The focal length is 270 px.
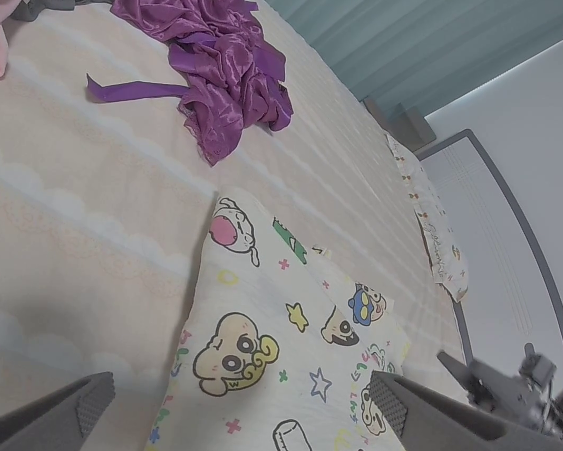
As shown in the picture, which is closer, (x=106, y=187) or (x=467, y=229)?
(x=106, y=187)

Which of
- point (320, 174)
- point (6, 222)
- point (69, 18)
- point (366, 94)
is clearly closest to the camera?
point (6, 222)

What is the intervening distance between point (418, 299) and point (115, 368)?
658 mm

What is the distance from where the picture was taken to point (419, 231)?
97.3cm

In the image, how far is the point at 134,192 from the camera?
0.548ft

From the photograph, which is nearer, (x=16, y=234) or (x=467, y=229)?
(x=16, y=234)

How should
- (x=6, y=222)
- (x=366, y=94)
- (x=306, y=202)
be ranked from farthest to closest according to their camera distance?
(x=366, y=94) → (x=306, y=202) → (x=6, y=222)

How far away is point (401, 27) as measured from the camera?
125.1 centimetres

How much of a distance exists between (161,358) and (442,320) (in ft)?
2.873

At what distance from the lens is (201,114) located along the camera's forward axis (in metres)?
0.240

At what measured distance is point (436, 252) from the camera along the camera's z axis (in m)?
0.918

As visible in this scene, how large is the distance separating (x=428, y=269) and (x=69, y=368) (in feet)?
3.190

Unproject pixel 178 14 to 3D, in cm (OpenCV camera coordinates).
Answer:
(-10.8, -24.2, 25.2)

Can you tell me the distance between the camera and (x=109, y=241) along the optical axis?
140 millimetres

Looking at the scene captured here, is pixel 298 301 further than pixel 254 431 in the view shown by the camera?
Yes

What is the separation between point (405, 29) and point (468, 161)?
0.790 metres

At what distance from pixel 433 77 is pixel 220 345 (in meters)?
1.938

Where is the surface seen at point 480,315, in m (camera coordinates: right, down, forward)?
(0.878, 0.371, 1.031)

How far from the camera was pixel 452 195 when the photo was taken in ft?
4.539

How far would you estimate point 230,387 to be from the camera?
0.124 m

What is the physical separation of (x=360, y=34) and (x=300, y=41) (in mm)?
572

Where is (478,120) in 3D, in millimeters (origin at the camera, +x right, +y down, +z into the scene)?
(1212, -637, 1447)

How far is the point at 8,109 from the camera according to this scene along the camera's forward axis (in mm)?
111
